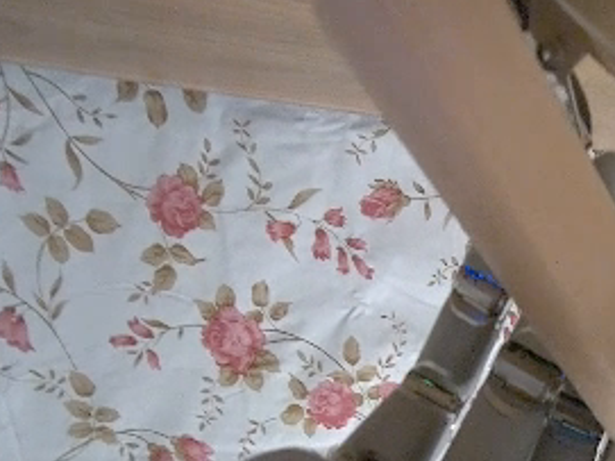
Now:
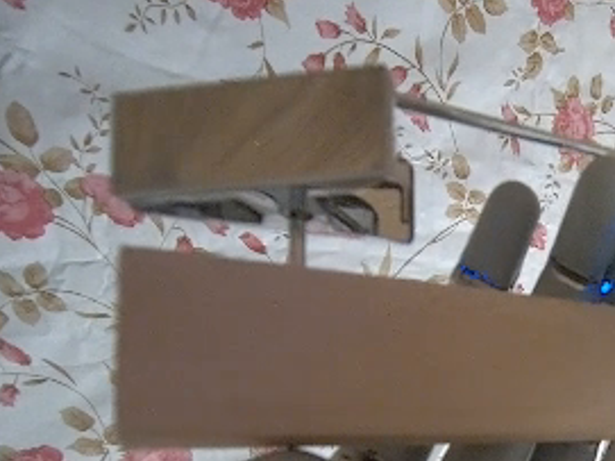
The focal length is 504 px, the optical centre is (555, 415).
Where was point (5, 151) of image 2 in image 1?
[337, 369]
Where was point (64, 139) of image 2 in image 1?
[374, 359]
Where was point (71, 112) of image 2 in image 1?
[382, 341]
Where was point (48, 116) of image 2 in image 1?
[368, 345]
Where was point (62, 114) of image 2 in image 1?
[377, 343]
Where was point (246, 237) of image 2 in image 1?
hidden
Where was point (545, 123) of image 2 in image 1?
out of view
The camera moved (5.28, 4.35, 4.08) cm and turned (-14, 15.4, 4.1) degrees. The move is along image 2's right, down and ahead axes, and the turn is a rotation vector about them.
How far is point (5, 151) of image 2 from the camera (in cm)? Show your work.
In image 1: (337, 369)
Lens distortion: small, but non-square pixels can throw off triangulation
Depth by eye: about 38.2 cm
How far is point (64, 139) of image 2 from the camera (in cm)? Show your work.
In image 1: (374, 359)
Lens distortion: small, but non-square pixels can throw off triangulation
Depth by eye: about 39.4 cm
